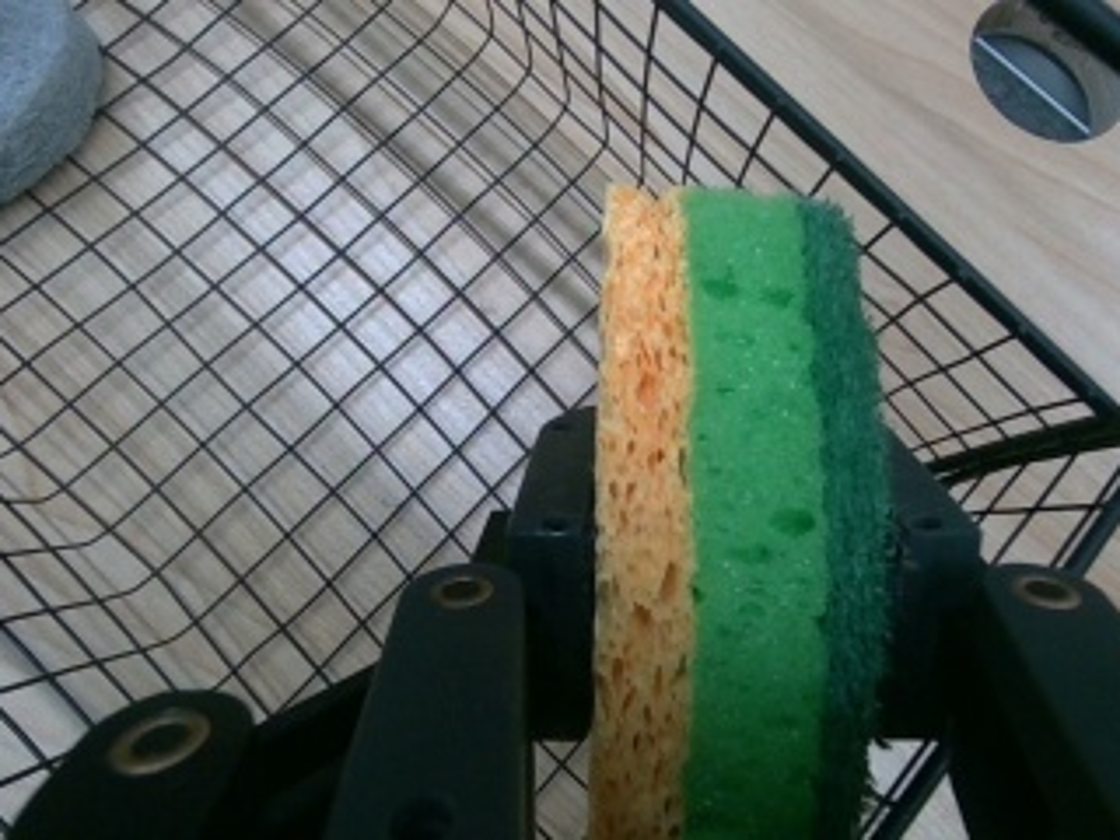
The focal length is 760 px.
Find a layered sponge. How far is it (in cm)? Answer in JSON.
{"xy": [743, 481], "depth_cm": 7.1}
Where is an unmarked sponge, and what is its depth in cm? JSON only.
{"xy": [1, 124], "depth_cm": 15.4}
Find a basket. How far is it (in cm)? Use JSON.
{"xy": [253, 341], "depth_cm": 17.0}
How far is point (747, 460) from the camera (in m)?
0.072
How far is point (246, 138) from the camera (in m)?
0.180
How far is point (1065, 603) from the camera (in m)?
0.072
